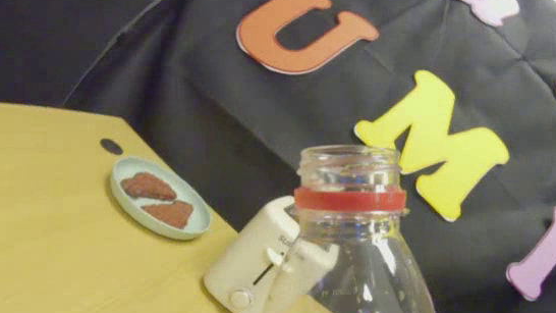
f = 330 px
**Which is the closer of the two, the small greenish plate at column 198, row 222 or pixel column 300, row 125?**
The small greenish plate at column 198, row 222.

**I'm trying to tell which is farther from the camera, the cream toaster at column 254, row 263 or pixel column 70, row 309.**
The cream toaster at column 254, row 263.

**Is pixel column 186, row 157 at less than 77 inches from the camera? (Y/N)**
Y.

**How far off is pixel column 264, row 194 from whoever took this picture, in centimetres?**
76.4 centimetres.

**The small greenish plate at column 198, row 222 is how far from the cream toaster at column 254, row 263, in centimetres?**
19.7 centimetres.

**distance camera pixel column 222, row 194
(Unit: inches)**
30.5 inches.

